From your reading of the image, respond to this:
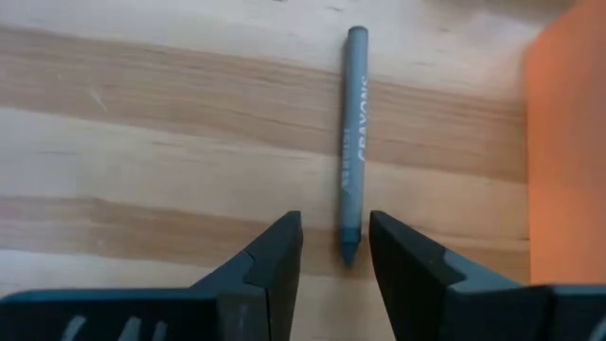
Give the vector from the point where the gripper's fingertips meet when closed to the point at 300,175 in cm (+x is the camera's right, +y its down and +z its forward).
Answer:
(-1.4, -1.7, 0.1)

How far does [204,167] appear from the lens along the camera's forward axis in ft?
0.347

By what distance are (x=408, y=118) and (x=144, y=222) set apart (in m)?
0.102

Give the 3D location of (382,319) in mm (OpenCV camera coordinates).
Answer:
(26, 53, 109)

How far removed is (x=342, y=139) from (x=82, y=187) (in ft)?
0.292

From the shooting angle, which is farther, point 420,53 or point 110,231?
point 420,53

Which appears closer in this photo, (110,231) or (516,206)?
(110,231)

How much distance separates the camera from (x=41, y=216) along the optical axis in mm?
96

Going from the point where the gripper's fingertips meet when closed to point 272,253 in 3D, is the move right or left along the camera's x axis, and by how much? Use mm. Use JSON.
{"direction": "left", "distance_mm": 19}

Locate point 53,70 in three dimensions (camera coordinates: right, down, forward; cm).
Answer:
(-8.6, -3.4, 10.2)

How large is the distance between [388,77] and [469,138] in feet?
0.133

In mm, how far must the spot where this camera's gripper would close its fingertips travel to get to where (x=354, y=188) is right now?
13

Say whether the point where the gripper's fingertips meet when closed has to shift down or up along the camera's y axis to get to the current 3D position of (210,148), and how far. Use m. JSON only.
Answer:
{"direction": "up", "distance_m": 0.026}

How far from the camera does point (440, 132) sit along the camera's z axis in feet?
0.395

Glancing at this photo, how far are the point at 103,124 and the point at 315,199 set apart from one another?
0.076 meters

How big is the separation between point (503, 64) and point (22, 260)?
18.9 centimetres

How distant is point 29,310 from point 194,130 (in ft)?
0.256

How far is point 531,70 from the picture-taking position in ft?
0.414

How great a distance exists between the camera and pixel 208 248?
10.3 cm

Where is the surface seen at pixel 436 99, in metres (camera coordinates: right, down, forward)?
(0.051, -0.028, 0.122)

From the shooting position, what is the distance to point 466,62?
0.413ft

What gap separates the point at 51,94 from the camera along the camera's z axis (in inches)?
3.97

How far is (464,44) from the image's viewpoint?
0.415 feet

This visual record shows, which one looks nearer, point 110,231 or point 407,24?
point 110,231

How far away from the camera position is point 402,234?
0.276 ft
